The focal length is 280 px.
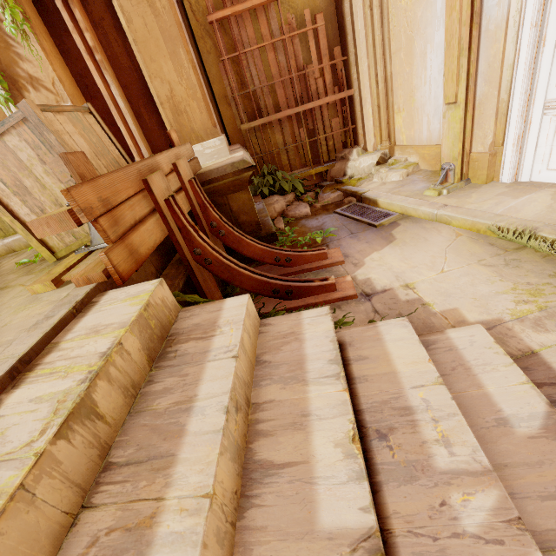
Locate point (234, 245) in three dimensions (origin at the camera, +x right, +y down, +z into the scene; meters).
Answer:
(-0.54, -0.40, 3.40)

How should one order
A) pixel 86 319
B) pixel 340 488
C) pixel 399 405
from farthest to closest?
pixel 86 319, pixel 399 405, pixel 340 488

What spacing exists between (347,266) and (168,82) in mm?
3293

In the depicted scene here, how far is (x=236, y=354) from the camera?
1.33m

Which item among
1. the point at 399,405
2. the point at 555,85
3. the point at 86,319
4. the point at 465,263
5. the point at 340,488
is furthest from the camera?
the point at 555,85

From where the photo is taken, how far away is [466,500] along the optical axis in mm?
1011

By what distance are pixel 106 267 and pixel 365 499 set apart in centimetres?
176

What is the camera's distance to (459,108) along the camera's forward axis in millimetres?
3490

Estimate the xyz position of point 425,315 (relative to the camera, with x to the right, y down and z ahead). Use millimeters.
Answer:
(1247, 320, 2354)

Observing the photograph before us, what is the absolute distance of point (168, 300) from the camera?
1709mm

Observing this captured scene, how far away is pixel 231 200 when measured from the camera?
3.61 metres

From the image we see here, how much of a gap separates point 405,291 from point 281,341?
1.60m

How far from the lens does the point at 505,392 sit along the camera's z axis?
146 cm

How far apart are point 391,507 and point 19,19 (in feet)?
16.6

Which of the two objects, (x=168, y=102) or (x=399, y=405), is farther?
(x=168, y=102)

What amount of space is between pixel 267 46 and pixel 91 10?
2695 millimetres

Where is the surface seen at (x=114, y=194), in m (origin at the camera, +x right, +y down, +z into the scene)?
(-1.10, -0.56, 1.87)

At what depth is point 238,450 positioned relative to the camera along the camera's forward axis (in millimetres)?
1104

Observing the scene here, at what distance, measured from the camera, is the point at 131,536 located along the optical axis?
82 centimetres

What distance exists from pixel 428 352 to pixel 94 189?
2325mm

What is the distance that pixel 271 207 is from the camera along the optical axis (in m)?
5.33
